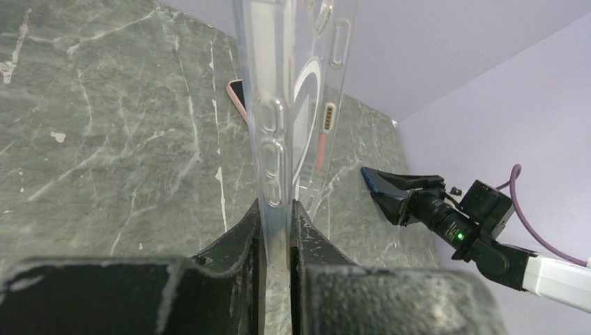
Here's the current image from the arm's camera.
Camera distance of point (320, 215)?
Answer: around 51.2 cm
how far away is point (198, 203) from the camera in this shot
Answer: around 36.9 cm
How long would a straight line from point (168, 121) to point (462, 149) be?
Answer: around 74.5 cm
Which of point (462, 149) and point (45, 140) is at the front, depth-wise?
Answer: point (45, 140)
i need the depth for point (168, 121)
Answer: around 38.9 cm
